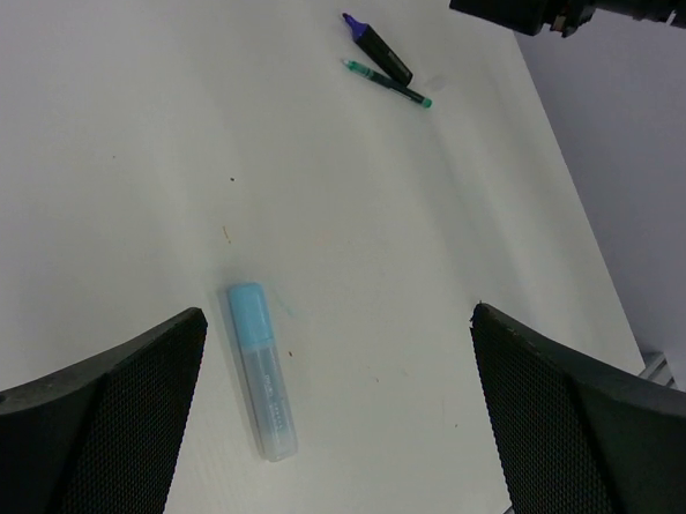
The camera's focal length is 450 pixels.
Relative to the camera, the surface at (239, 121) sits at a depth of 36 cm.
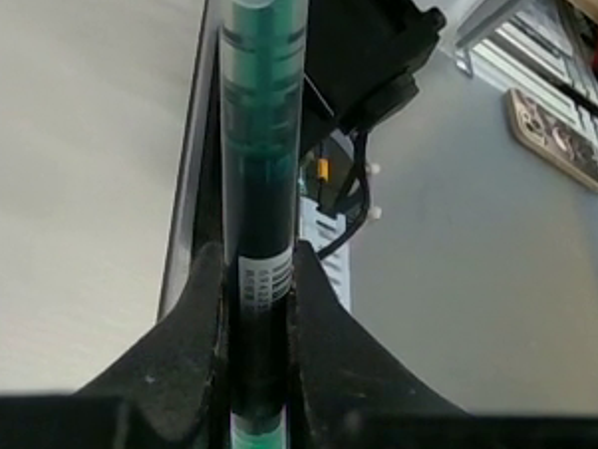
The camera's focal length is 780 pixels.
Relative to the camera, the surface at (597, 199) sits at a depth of 86 cm.
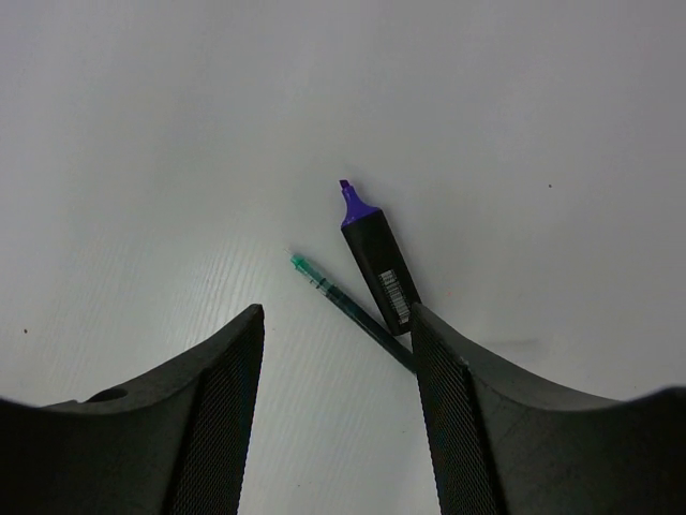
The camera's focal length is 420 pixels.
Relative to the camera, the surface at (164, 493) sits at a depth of 7 cm.
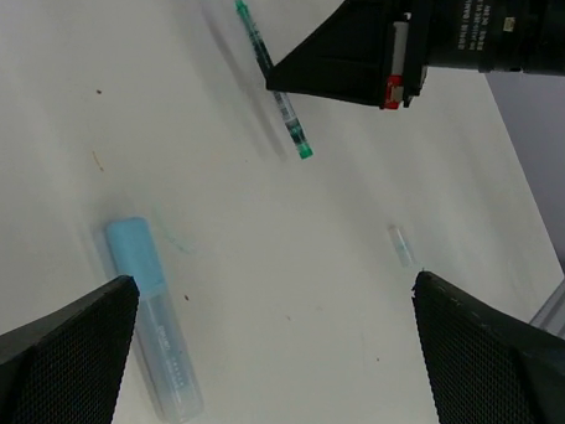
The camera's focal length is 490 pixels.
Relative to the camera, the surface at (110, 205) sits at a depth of 28 cm.
